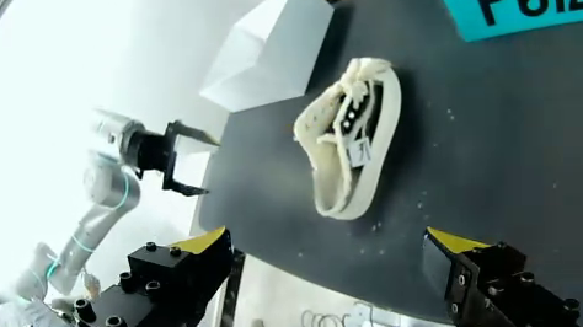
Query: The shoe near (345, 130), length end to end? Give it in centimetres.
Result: That's around 23.9 centimetres.
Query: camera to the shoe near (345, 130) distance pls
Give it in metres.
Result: Roughly 0.333 metres from the viewpoint.
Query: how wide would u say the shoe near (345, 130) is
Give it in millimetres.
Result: 138 millimetres
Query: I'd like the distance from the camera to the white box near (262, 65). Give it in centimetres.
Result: The depth is 50.7 centimetres.
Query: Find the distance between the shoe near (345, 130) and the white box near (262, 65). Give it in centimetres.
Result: About 27.4 centimetres, straight-line.
